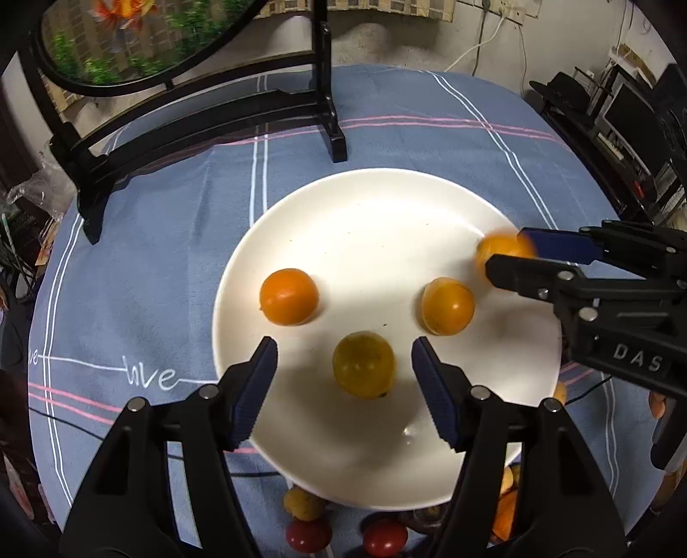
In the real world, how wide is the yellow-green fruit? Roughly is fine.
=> 0.04 metres
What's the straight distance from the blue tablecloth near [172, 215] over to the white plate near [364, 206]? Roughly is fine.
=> 0.20 metres
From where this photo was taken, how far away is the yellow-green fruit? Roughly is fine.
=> 0.14 metres
